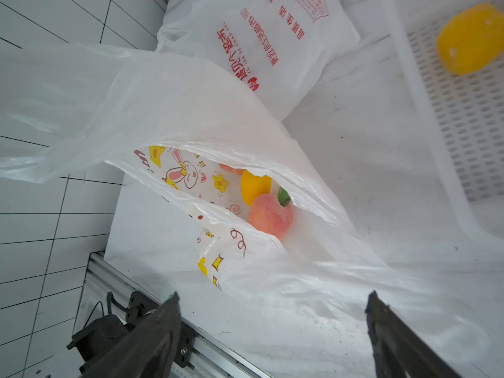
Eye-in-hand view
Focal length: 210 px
Between the yellow fruit seen at (x=474, y=38) and the peach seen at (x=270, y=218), which would min() with key set to pixel x return, the yellow fruit seen at (x=474, y=38) or the peach? Answer: the peach
I want a half-size crop that excludes the part of the white basket seen at (x=503, y=118). Which half do I discard, left or right? Answer: right
